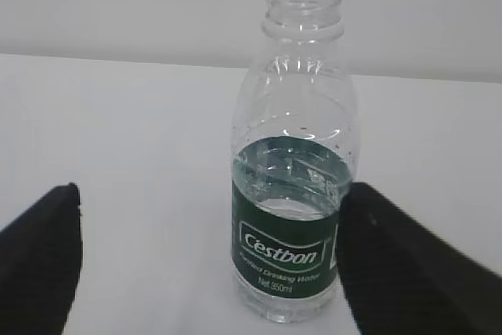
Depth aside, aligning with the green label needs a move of 1.5 inches right and 3.4 inches down.
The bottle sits 3.7 inches from the gripper's fingertips.
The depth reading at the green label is 9.0 inches.
